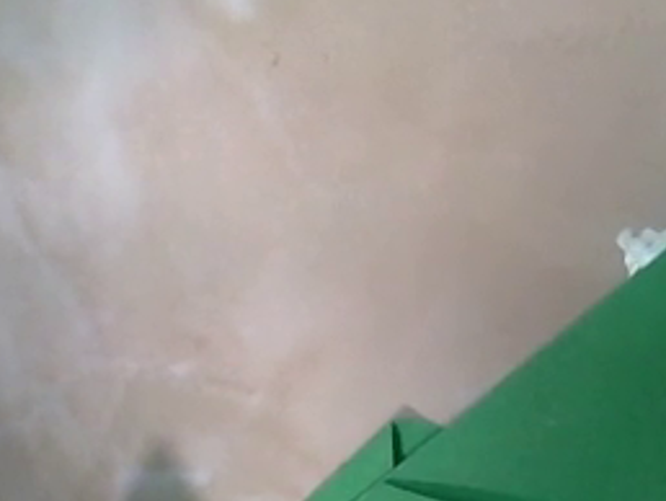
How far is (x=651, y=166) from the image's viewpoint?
7.2 cm

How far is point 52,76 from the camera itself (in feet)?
0.421

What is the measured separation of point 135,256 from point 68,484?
38 mm

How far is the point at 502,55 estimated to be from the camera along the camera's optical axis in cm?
8.0

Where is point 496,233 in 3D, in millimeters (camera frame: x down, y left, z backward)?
(-1, -13, -82)

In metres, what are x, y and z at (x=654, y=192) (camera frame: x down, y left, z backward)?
(-0.004, -0.023, -0.072)

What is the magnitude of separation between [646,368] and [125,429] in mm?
76

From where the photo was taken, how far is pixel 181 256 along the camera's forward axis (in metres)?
0.114

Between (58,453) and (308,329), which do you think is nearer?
(308,329)

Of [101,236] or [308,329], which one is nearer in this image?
[308,329]

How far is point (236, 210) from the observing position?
0.106 meters

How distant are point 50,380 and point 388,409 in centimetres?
6.2

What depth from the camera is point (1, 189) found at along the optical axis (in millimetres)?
141

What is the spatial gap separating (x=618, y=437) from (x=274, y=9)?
0.052m

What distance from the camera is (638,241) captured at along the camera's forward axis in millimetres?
73

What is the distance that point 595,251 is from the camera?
76 millimetres

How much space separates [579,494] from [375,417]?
0.082 feet

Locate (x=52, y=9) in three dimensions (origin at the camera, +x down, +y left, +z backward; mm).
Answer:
(-27, 32, -126)

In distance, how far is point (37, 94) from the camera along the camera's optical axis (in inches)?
5.17
